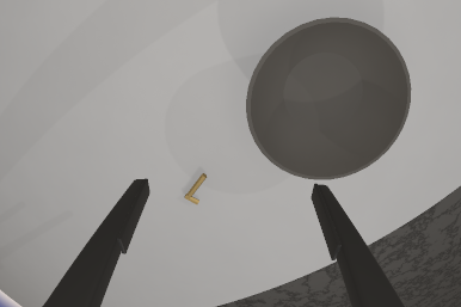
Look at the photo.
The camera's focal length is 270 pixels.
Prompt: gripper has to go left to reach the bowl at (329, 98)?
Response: No.

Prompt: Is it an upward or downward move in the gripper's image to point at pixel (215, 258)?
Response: Down.

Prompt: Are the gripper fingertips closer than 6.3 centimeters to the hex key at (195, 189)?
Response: No.

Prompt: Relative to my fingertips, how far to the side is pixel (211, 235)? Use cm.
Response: Left by 2.4 centimeters.

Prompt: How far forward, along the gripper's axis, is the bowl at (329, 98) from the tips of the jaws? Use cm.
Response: 10.5 centimeters.

